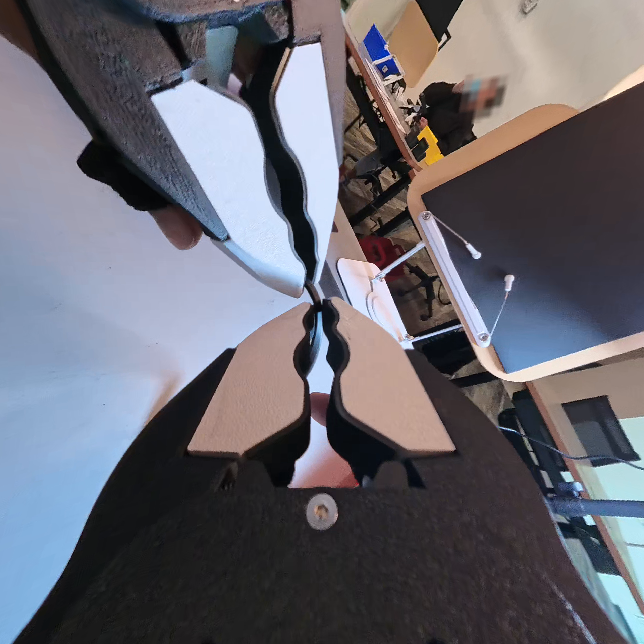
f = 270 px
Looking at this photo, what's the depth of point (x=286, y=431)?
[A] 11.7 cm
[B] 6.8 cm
[B]
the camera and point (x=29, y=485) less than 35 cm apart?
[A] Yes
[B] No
[A]
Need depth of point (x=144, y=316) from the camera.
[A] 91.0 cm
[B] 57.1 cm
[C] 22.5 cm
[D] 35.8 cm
[C]
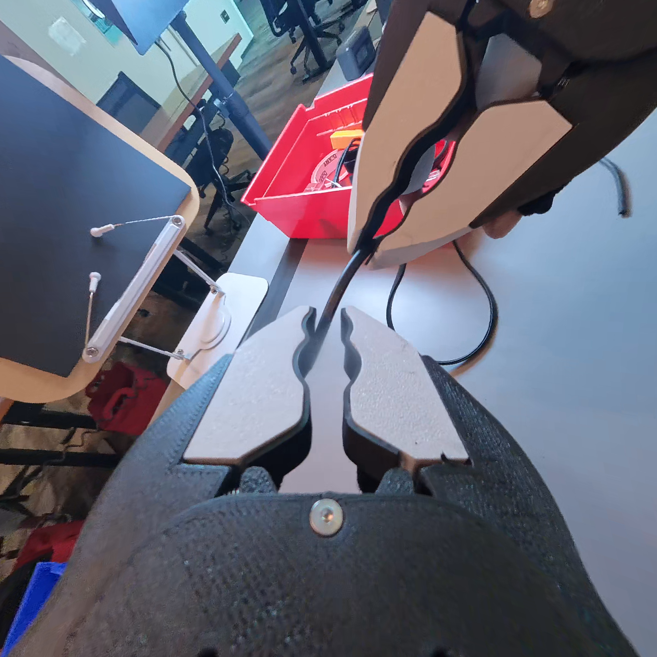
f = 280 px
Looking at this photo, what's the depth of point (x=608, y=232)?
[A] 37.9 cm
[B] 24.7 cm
[B]
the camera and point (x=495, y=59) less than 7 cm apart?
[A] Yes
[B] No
[B]
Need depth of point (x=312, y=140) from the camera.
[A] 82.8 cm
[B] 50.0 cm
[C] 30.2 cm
[B]
